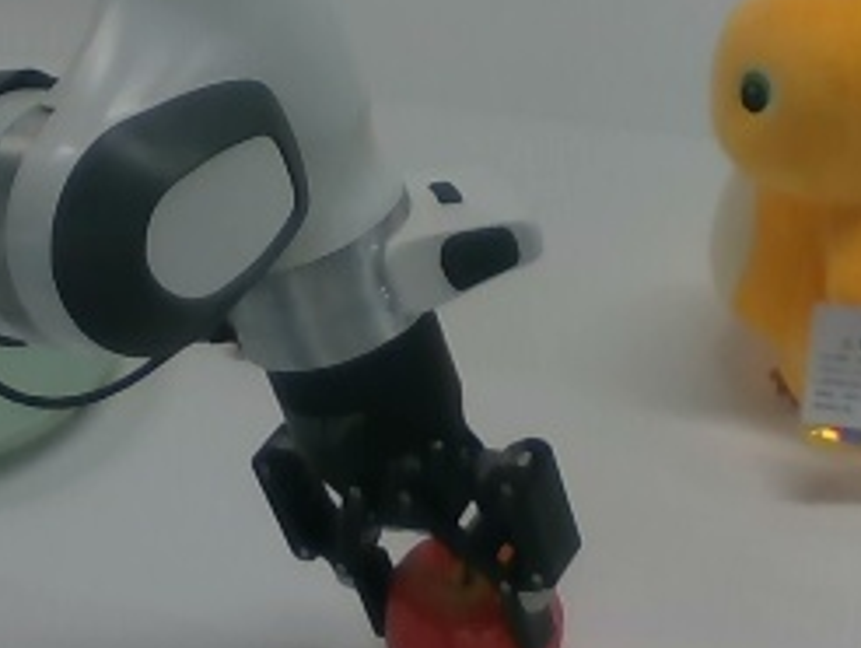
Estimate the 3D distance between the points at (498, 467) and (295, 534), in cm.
12.2
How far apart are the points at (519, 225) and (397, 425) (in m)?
0.094
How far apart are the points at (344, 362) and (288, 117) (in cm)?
12.3
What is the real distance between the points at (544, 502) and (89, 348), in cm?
22.2
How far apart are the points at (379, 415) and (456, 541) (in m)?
0.074
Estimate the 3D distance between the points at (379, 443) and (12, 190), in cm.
20.2
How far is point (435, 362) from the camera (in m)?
0.858
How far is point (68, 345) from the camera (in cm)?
75.8
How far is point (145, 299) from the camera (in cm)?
73.2
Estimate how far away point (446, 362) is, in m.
0.866
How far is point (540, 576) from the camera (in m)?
0.871
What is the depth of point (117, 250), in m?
0.724
